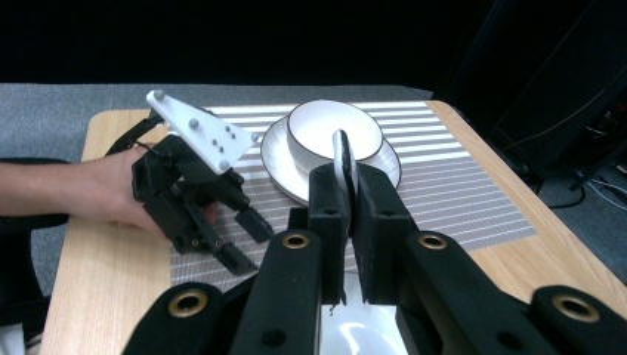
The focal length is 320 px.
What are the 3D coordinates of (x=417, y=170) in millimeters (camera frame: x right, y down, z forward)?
(152, -9, 468)

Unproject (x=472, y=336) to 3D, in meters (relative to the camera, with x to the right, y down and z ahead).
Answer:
(0.024, 0.024, 0.048)

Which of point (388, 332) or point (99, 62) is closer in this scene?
point (388, 332)

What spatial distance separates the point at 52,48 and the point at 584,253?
5.189 ft

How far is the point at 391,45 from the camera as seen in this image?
58.71 inches

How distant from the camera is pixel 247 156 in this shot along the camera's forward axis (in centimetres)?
42.5

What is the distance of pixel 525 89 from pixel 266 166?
1321 mm

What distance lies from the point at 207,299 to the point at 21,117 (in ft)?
5.476

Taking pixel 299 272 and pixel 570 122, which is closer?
pixel 299 272

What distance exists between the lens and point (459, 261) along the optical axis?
0.065m

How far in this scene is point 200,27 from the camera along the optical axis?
1218mm

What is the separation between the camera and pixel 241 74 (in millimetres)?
1422

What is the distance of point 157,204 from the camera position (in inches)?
10.07

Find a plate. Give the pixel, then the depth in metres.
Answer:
(274, 157), 0.409 metres

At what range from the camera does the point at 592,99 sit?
3.632ft

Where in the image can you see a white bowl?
(334, 135)

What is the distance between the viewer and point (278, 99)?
153.6 cm

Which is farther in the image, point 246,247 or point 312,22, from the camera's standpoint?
point 312,22

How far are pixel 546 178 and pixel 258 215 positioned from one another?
175.4 cm
